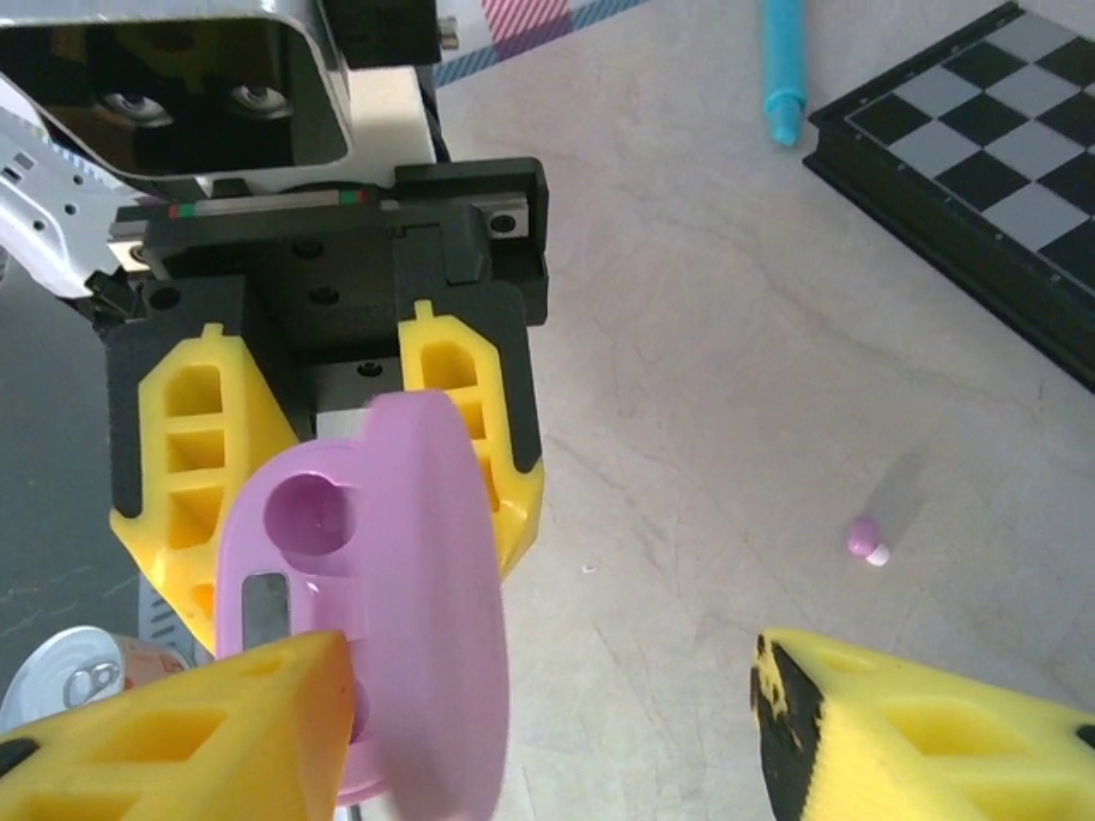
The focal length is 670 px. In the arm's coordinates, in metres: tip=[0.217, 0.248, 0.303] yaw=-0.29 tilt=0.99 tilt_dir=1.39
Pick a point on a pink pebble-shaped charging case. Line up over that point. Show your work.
Pink pebble-shaped charging case: at (370, 522)
Going straight down, the gripper lands at: (647, 764)
Error right in the image ~ -0.020 m
Error up in the image ~ 0.015 m
Image right, in the arm's axes = (cos(yaw), sin(yaw)) = (cos(-0.29), sin(-0.29)) = (0.958, -0.286)
Image up, in the arm's axes = (-sin(yaw), cos(yaw)) = (0.286, 0.958)
Move = error right * image right + error up * image up = -0.020 * (0.958, -0.286) + 0.015 * (0.286, 0.958) = (-0.015, 0.020) m
New position = tip + move = (0.217, 0.248) + (-0.015, 0.020) = (0.202, 0.268) m
Length of the move = sqrt((-0.015)**2 + 0.020**2) = 0.025 m
Lined up to begin with (within 0.02 m)? 0.025 >= 0.02, so no
